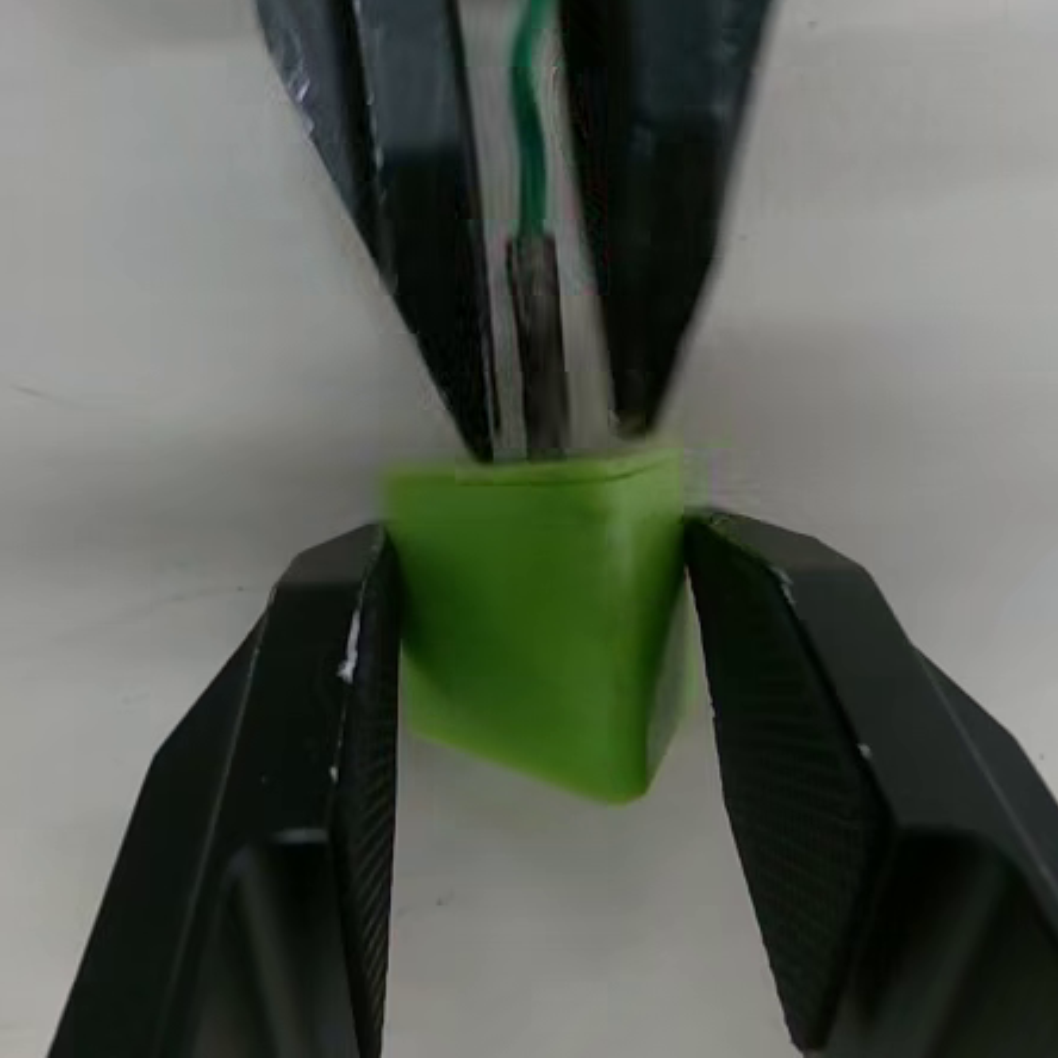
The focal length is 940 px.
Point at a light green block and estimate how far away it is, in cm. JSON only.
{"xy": [542, 568], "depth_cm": 8.5}
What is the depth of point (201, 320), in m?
0.102
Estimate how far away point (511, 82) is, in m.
0.095
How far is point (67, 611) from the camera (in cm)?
10.2
